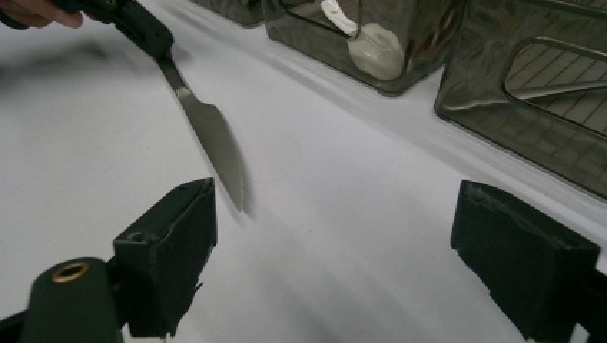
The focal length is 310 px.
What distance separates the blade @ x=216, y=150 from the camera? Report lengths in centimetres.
I'd say 19.4cm.

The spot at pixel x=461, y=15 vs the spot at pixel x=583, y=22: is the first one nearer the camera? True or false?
false

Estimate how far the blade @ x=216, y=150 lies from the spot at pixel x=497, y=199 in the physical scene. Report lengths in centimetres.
Just about 15.6cm.

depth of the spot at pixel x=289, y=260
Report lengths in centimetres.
Roughly 14.1cm from the viewpoint.

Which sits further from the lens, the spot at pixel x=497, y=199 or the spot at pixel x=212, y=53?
The farther one is the spot at pixel x=212, y=53.

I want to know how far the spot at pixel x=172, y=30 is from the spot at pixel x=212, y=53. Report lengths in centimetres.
I'd say 8.1cm.

